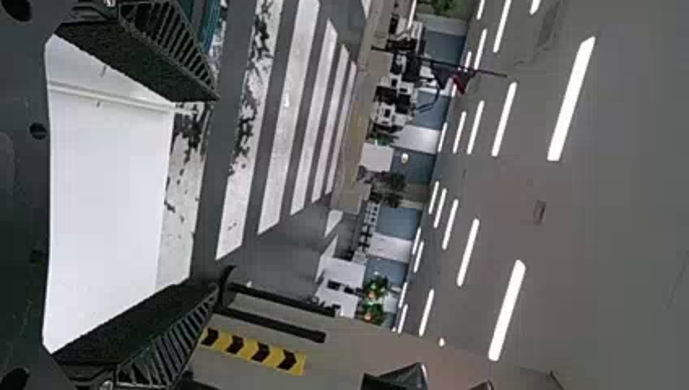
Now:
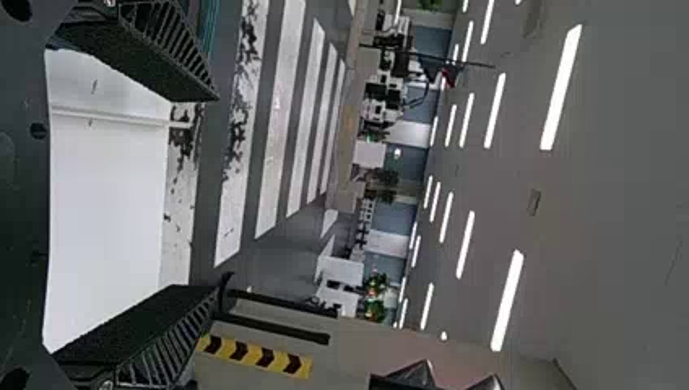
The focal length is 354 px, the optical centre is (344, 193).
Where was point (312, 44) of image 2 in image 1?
[324, 44]
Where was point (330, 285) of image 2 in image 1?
[331, 285]
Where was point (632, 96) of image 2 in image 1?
[643, 111]
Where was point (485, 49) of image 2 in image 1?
[497, 58]
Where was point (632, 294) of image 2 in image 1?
[633, 310]
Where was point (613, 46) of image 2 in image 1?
[626, 59]
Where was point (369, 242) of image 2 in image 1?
[372, 246]
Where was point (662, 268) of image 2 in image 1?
[664, 285]
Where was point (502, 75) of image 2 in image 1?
[513, 84]
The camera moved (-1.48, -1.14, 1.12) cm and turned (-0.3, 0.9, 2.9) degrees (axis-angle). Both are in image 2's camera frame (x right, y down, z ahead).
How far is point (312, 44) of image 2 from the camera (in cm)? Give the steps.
In image 1: (324, 44)
Lens distortion: small
Without the rotation = (324, 44) rotated by (0.3, -0.9, -2.9) degrees = (311, 43)
Shift in x = 311 - 312 = -1 px, too small to triangulate
Estimated depth ≈ 389.8 cm
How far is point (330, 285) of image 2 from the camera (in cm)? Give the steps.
In image 1: (331, 285)
Lens distortion: small
Without the rotation = (331, 285) rotated by (0.3, -0.9, -2.9) degrees = (330, 284)
Shift in y = 284 - 285 = -1 px, too small to triangulate
Estimated depth ≈ 785.1 cm
